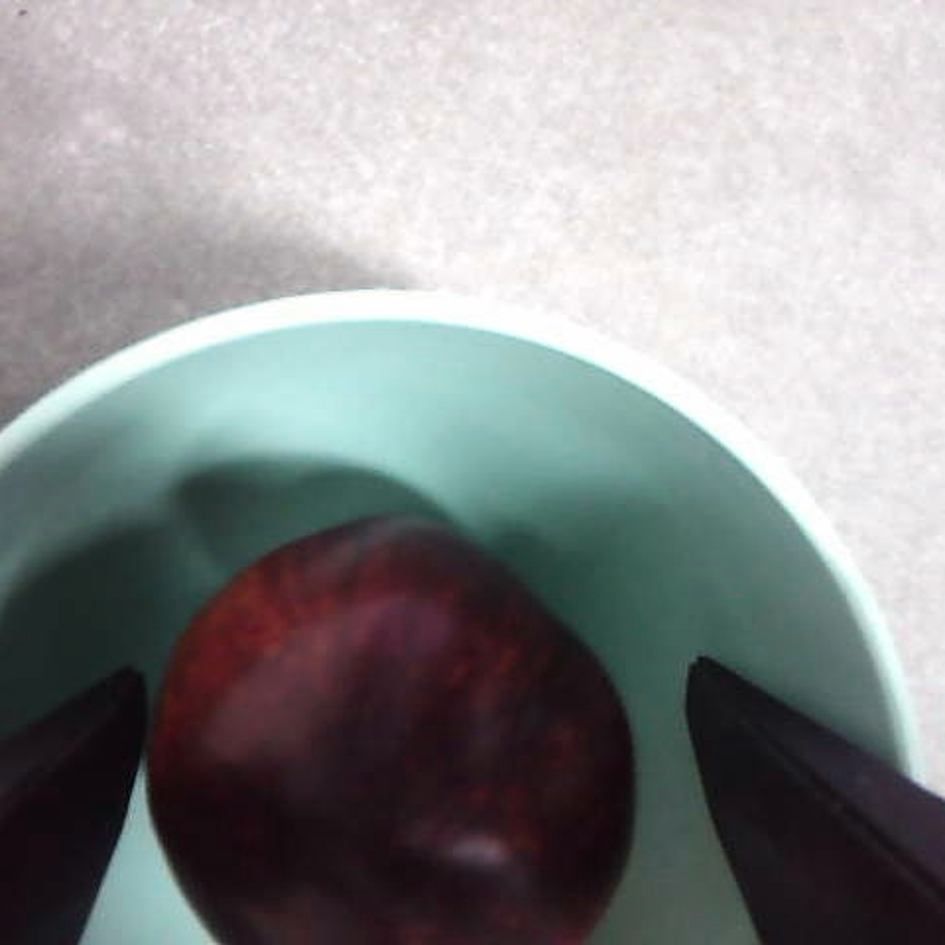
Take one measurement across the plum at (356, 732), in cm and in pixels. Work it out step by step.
Actual span ≈ 5.7 cm
Edge pixels: (152, 732), (629, 732)
Apparent span = 629 − 152 = 477 px
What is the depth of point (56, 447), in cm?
9.8
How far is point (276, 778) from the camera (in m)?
0.10
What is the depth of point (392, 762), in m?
0.09
